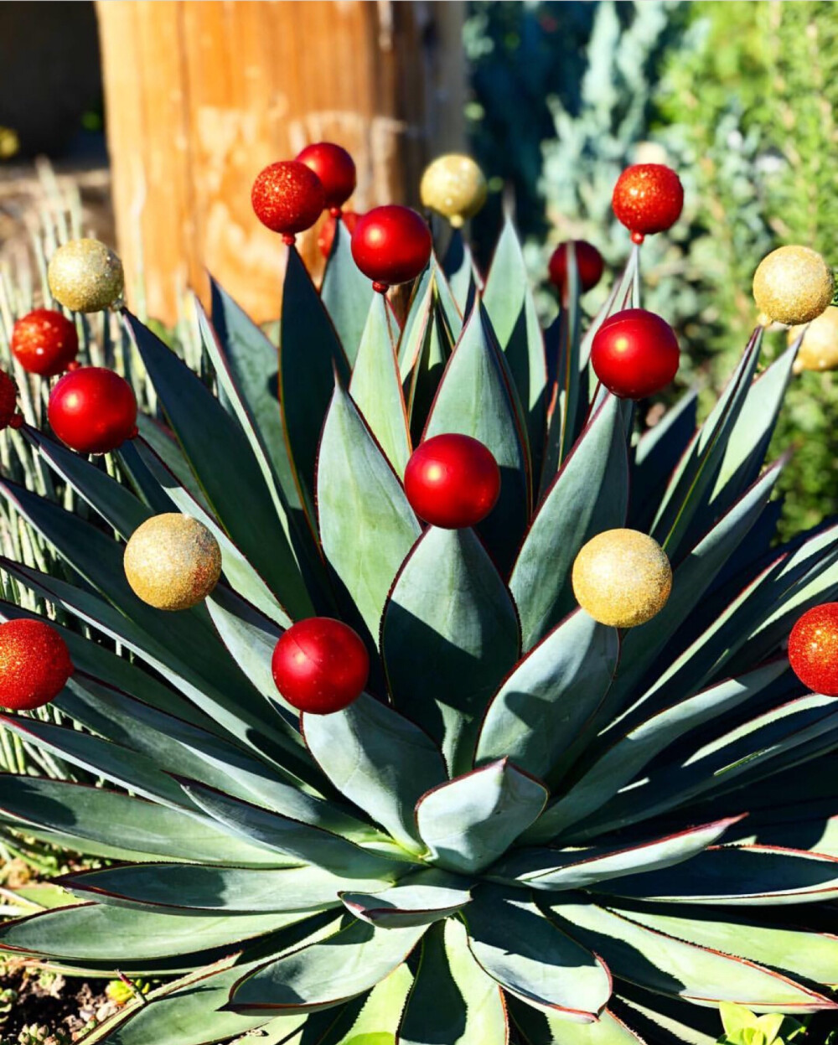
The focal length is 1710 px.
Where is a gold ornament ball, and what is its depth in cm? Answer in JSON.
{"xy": [622, 578], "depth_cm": 102.3}
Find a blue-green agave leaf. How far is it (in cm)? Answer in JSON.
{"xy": [362, 510], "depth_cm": 122.0}
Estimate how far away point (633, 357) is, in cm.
108.8
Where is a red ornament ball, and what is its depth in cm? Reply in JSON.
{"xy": [320, 665], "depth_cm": 102.3}
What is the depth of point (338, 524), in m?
1.241
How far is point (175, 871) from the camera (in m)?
1.242
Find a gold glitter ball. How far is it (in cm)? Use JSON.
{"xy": [173, 561], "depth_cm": 106.5}
